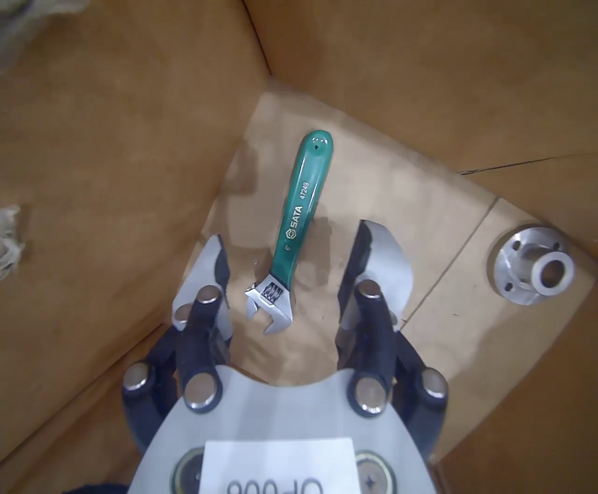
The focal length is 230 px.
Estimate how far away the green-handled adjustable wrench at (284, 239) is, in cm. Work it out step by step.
Physical size ~ 12.9 cm
Edges: (267, 312), (311, 132)
Size in the image = sqrt((311 - 267)**2 + (312 - 132)**2) = 185 px
Distance from the camera = focal length * physical size / size in the image = 230 * 12.9 / 185 = 16.0 cm
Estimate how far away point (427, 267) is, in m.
0.162
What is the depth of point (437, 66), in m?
0.074
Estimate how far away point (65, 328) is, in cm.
8.8
